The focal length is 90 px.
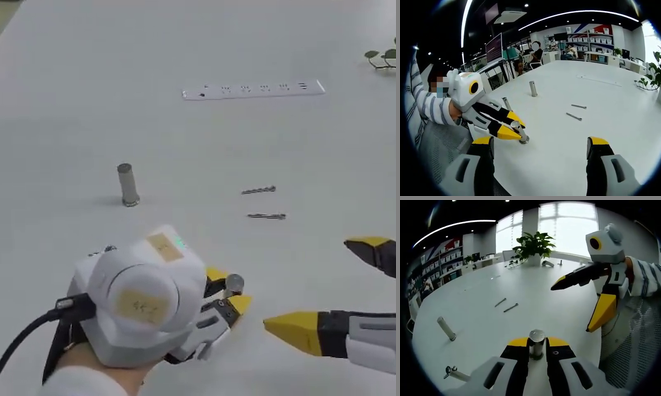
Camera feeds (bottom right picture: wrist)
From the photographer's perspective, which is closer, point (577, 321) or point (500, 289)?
point (577, 321)

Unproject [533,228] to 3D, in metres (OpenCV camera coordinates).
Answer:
(-0.088, -2.213, 2.019)

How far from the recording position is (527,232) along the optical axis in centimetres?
216.3

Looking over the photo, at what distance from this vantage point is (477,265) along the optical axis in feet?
10.80

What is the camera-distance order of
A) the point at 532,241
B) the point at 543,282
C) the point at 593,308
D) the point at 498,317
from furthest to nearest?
the point at 532,241 → the point at 543,282 → the point at 593,308 → the point at 498,317

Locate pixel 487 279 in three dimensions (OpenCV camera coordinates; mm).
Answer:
(-310, -133, 474)

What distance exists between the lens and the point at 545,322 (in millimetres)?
201

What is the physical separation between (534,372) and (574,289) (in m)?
0.35

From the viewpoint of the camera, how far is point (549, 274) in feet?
1.80

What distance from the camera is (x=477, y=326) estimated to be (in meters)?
0.17

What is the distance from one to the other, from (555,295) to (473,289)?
39.9cm

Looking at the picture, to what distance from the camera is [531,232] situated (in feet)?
6.91

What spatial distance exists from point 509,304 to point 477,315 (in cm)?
10.8

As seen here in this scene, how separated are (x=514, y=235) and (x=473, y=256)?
1788 mm

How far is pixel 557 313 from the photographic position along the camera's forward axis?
9.06 inches

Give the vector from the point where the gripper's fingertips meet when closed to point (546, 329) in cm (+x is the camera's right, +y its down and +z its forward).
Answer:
(2.0, 0.7, 6.9)

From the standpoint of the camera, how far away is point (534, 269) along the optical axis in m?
0.67

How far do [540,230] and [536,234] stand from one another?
1.99 metres

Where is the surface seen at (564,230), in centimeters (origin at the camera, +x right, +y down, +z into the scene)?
(75.6, -189.4, 170.1)

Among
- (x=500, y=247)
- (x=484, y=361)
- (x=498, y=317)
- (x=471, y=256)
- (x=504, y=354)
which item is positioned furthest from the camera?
(x=500, y=247)

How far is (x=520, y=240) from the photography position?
2.282 ft

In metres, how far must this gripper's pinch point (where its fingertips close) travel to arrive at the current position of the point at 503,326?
0.11

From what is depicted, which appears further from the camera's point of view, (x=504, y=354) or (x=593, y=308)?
(x=593, y=308)

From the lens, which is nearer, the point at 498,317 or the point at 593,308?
the point at 498,317

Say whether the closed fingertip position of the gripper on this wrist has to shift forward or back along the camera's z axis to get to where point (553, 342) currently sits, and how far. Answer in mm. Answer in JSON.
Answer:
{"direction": "back", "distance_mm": 24}

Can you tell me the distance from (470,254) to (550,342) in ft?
18.07

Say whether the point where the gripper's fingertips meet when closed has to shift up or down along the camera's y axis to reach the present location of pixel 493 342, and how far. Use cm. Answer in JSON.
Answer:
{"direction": "down", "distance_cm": 2.8}
